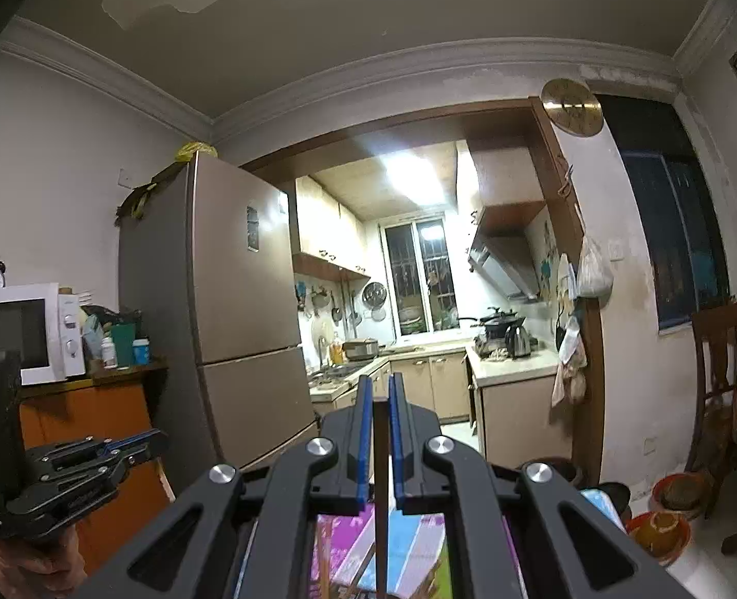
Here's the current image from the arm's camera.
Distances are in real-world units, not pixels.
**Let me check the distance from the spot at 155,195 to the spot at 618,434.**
2.25 m

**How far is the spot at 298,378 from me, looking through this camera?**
1.27 m

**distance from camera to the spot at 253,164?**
1.60 m

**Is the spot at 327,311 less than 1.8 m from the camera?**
no

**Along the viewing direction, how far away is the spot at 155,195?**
0.96 m

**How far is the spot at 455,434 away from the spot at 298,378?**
1.98 m

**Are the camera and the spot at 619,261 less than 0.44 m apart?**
no

